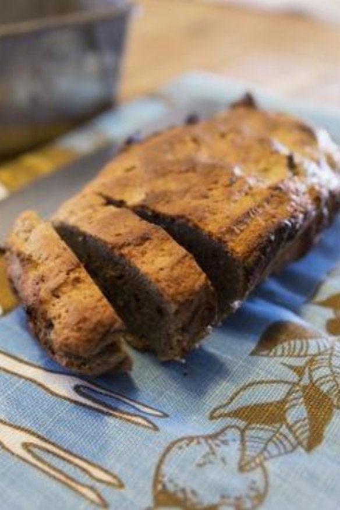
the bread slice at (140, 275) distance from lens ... 20.9 inches
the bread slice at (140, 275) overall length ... 4.1 inches
